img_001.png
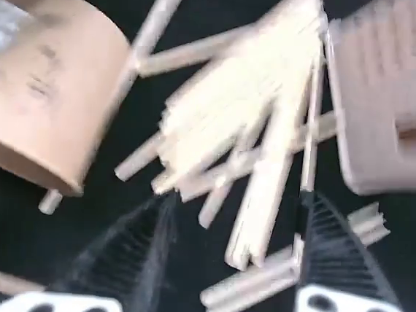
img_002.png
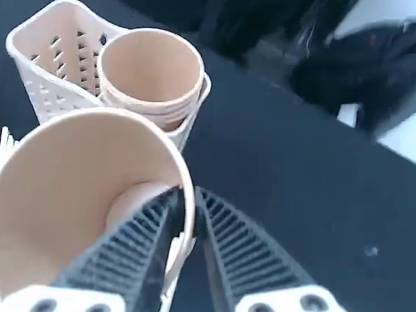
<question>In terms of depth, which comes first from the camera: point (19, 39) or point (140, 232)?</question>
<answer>point (140, 232)</answer>
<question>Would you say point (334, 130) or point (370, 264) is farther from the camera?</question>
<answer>point (334, 130)</answer>
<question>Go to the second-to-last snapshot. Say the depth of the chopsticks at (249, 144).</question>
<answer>approx. 25.7 centimetres</answer>
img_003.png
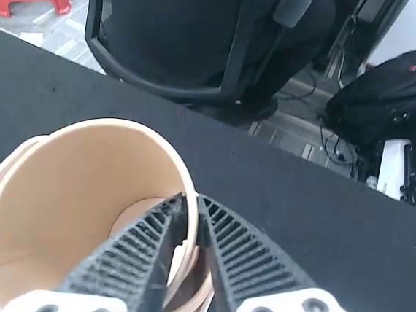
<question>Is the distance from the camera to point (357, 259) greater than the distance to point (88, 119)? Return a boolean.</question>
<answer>false</answer>
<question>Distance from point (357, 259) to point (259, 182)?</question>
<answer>approx. 13.3 centimetres</answer>
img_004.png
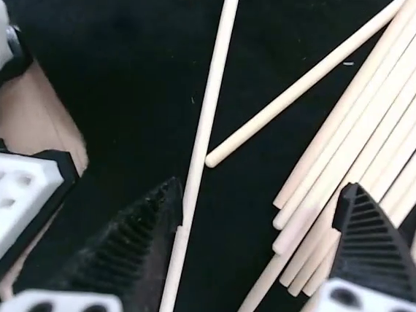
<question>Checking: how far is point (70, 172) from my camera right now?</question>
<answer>approx. 14.2 centimetres</answer>
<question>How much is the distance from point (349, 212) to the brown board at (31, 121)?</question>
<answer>approx. 13.2 centimetres</answer>
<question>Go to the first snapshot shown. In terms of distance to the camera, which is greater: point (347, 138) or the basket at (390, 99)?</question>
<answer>point (347, 138)</answer>
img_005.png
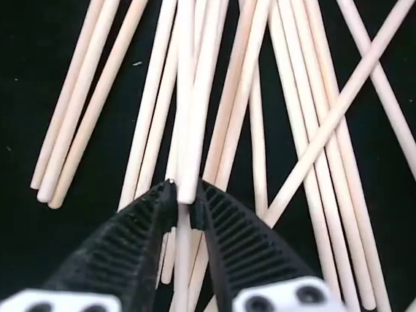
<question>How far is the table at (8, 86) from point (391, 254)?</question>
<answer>approx. 18.6 centimetres</answer>
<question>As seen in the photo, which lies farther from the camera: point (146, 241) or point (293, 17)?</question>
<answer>point (293, 17)</answer>
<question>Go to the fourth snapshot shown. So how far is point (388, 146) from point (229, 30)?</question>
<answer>approx. 8.3 centimetres</answer>
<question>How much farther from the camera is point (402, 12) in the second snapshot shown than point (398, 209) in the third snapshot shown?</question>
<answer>59.3 centimetres</answer>
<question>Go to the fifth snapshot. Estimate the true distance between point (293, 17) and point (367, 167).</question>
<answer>approx. 7.3 centimetres</answer>
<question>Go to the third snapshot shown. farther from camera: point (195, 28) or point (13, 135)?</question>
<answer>point (195, 28)</answer>
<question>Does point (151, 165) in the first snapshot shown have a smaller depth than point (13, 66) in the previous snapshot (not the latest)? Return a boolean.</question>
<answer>false</answer>
